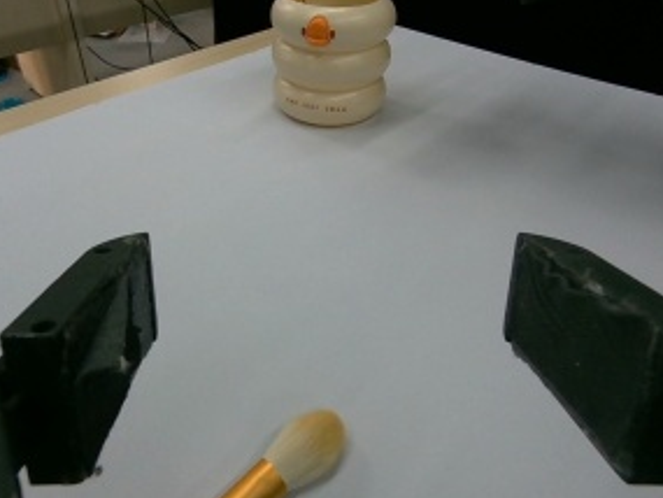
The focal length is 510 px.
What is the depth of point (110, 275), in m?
0.08
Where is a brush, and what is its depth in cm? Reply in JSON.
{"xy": [303, 454], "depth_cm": 20.2}
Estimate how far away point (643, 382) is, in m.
0.07
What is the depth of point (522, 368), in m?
0.25
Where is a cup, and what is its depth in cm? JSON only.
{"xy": [329, 50], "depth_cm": 39.6}
